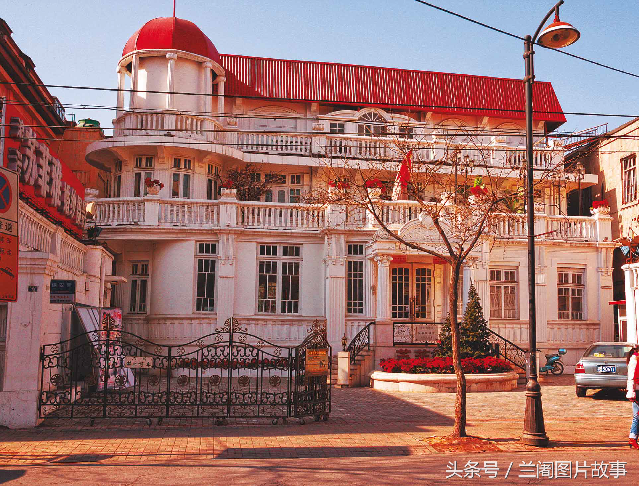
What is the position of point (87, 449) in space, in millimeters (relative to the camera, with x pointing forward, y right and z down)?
(10328, -3746, 3337)

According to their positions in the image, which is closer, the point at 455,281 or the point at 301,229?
the point at 455,281

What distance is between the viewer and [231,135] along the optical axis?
2506 centimetres

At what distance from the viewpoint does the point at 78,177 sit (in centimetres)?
2808

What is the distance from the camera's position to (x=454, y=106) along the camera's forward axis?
28219 millimetres

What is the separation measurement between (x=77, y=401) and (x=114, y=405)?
1.72m

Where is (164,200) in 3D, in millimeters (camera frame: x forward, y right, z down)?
(22219, -5375, -1475)

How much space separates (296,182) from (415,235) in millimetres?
6917

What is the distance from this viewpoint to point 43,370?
12.1 meters

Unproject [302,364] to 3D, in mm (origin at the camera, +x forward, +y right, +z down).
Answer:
(12953, -353, 2452)

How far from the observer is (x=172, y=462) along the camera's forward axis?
962 cm

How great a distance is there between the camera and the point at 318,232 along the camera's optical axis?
2284cm

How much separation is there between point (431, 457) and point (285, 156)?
54.4ft

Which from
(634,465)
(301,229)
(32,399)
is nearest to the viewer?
(634,465)

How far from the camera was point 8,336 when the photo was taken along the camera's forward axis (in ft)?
39.2

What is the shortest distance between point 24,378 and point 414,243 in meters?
12.2

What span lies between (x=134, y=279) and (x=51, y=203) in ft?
23.4

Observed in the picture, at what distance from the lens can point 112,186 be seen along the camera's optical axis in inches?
984

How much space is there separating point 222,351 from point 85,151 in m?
18.1

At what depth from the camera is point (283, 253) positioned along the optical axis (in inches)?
914

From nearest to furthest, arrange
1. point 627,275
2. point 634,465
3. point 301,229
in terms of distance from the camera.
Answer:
point 634,465, point 627,275, point 301,229

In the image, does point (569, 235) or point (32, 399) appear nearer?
point (32, 399)
